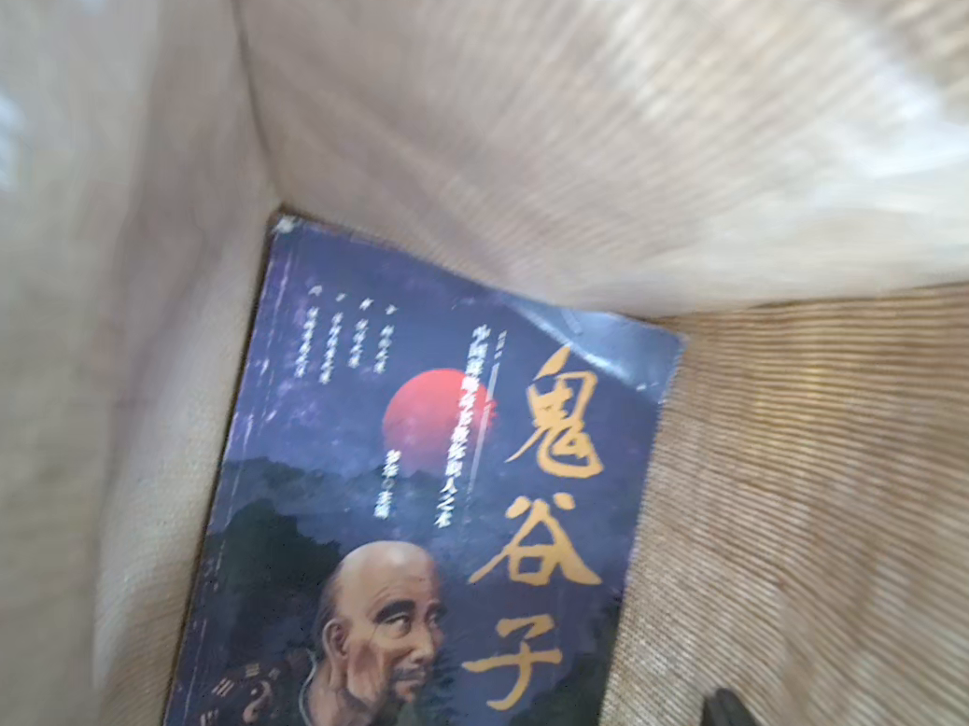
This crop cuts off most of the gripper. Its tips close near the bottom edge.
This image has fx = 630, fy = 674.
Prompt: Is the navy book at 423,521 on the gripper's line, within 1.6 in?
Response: Nope

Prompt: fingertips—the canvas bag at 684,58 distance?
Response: The canvas bag at 684,58 is 8.6 cm away.

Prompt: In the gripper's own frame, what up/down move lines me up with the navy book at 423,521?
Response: Shift 4.9 cm down.

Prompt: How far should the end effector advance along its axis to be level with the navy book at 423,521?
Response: That'd be 10.1 cm.

